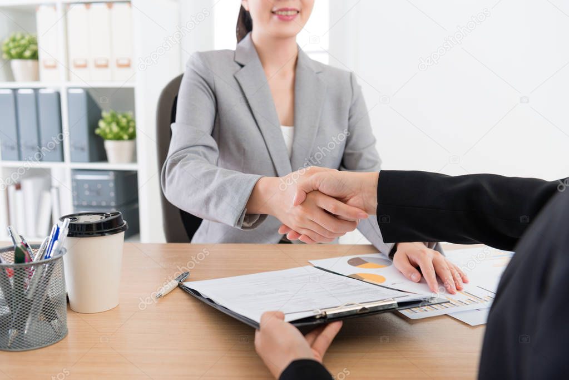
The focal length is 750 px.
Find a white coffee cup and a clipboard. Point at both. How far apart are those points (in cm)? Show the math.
White coffee cup: at (94, 260), depth ~ 87.2 cm
Clipboard: at (328, 311), depth ~ 80.1 cm
Offset in the image plane ~ 27.3 cm
Depth offset = 87.2 - 80.1 = 7.1 cm
Distance = sqrt(offset in the image plane**2 + depth offset**2) = sqrt(27.3**2 + 7.1**2) = 28.2 cm
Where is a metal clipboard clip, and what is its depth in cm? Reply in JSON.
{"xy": [355, 308], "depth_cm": 81.7}
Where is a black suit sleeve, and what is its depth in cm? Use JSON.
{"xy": [459, 207], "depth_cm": 89.5}
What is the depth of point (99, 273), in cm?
87.5
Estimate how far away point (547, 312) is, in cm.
56.7
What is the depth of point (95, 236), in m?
0.86
